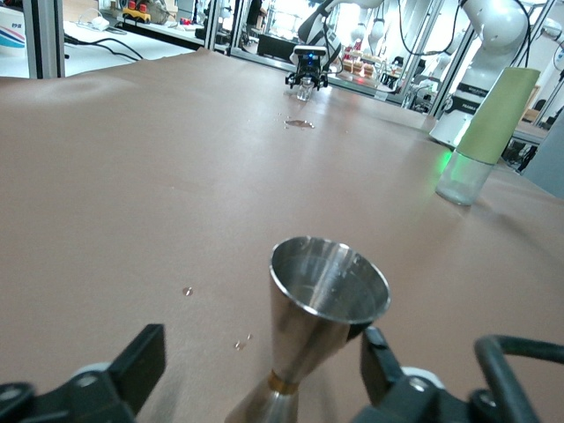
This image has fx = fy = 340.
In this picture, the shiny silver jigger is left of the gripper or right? right
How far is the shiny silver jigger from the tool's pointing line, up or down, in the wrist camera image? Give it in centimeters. 2.9 cm up
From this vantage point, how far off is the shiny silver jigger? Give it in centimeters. 15.0 cm
